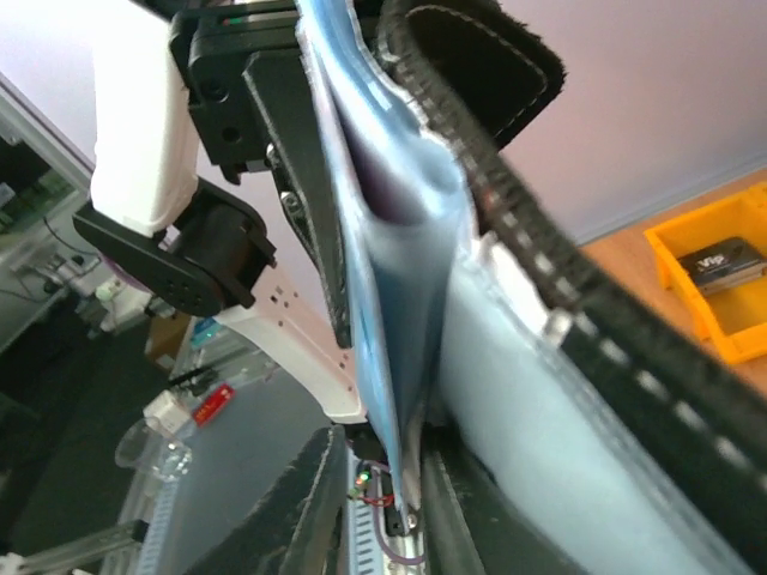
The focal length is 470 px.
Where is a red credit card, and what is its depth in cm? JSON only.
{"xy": [219, 398], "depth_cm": 89.5}
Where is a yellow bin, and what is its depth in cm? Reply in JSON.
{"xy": [728, 316], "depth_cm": 53.4}
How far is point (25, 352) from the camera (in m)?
3.639
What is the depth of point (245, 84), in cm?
14.3
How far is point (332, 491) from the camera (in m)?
0.079
